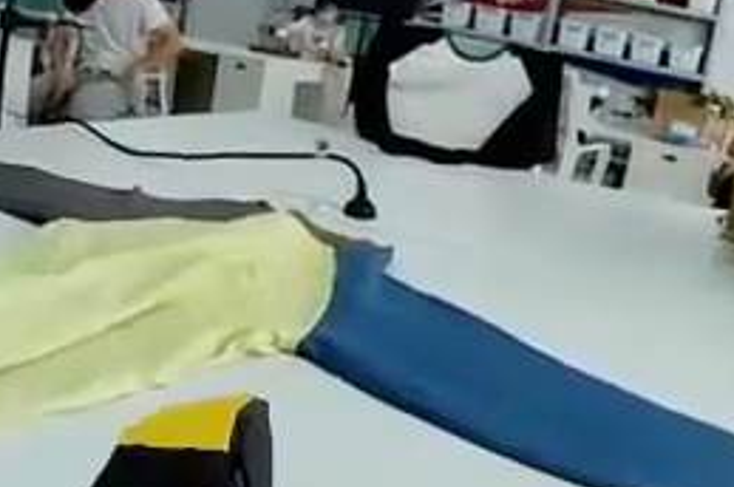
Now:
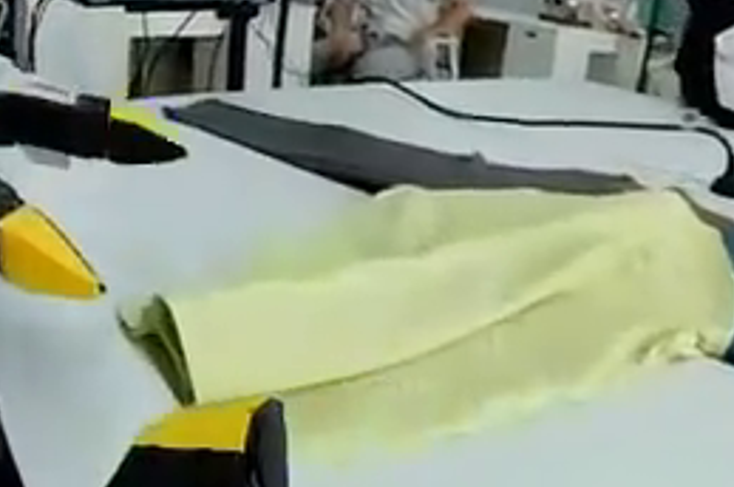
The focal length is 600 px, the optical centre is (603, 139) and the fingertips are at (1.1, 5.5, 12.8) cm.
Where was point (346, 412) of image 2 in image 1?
out of view
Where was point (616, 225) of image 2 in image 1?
[227, 244]
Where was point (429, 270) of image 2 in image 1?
[62, 285]
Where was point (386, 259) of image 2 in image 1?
[33, 277]
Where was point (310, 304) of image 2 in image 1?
out of view
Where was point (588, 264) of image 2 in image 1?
[190, 278]
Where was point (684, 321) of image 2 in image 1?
[263, 323]
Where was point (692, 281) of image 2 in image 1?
[289, 291]
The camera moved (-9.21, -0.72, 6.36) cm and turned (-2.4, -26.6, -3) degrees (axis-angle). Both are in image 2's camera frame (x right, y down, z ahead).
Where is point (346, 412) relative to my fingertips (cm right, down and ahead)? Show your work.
In image 1: out of view, so can't triangulate
Depth ≈ 18.8 cm
Right of the camera ≈ -9.4 cm
Down from the camera ≈ 10.0 cm
From the fingertips = (right, down, depth) - fingertips = (-9.4, 10.0, 18.8) - (1.1, 5.5, 12.8) = (-10.5, 4.5, 6.0) cm
Between the fingers? no
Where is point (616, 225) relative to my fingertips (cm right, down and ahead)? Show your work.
In image 1: (227, 244)
Lens distortion: too large to triangulate
Depth ≈ 39.5 cm
Right of the camera = (x - centre x) × depth / focal length = (616 - 603) × 39.5 / 600 = 0.9 cm
Down from the camera = (y - centre y) × depth / focal length = (225 - 139) × 39.5 / 600 = 5.7 cm
From the fingertips = (right, down, depth) - fingertips = (0.9, 5.7, 39.5) - (1.1, 5.5, 12.8) = (-0.2, 0.2, 26.7) cm
Between the fingers? no
